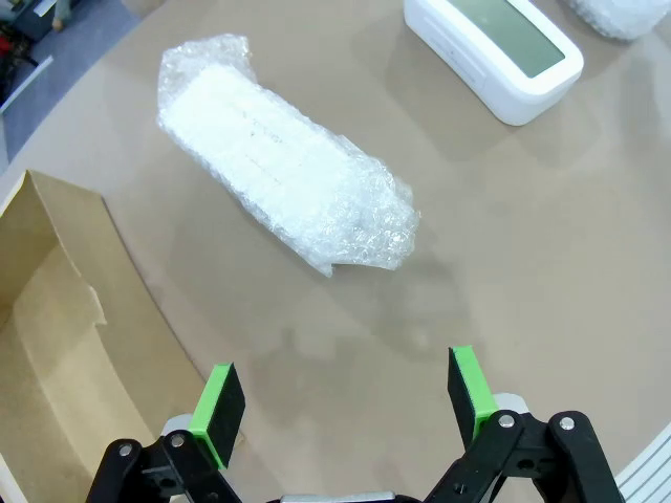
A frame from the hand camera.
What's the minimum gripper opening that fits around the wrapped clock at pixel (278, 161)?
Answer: 5.5 centimetres
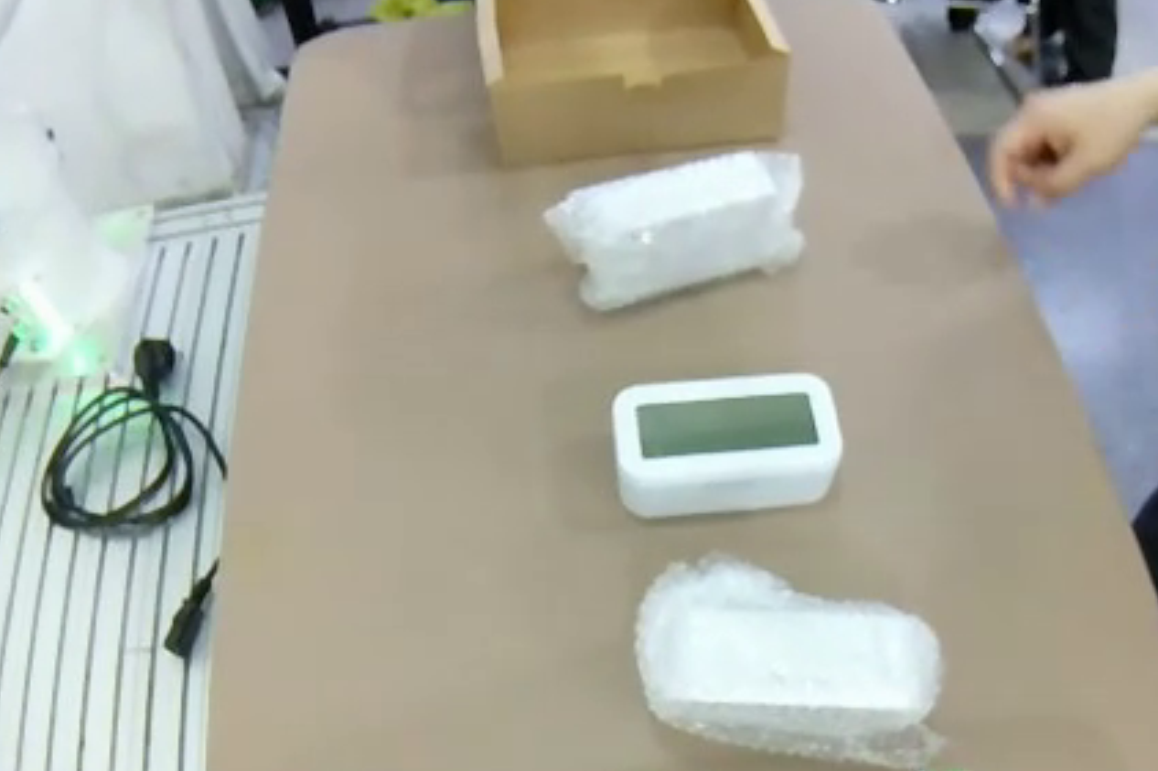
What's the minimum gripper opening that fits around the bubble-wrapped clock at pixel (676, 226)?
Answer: 8.5 centimetres
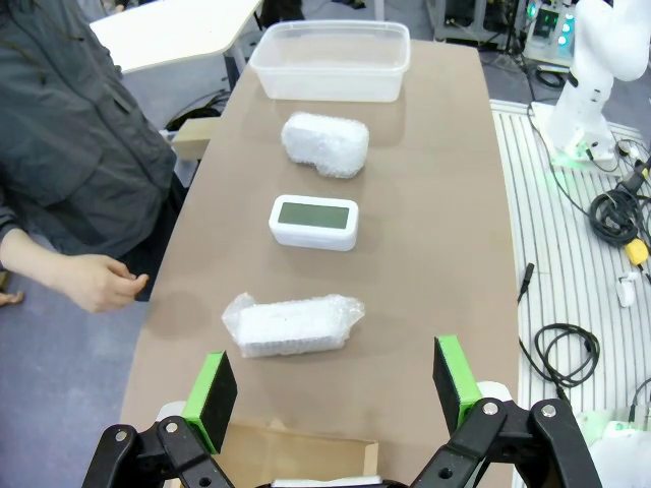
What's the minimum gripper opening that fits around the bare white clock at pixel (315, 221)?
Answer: 8.0 centimetres
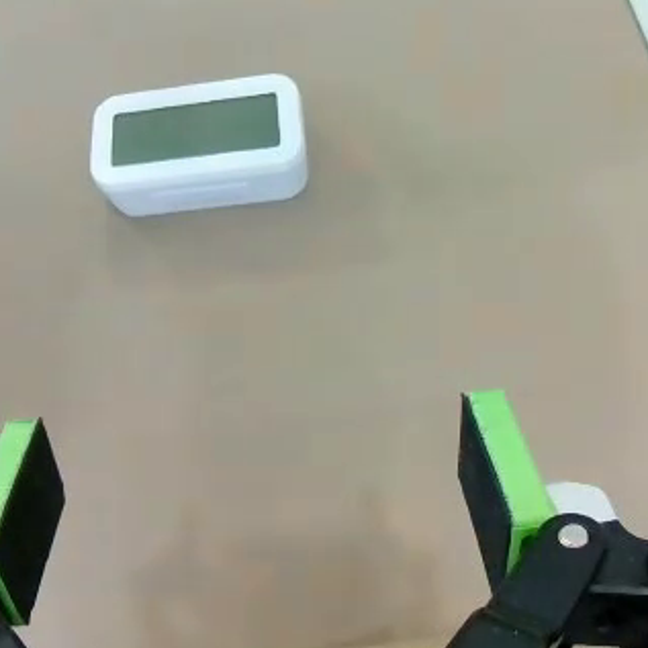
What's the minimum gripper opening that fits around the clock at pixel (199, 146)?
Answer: 8.0 centimetres
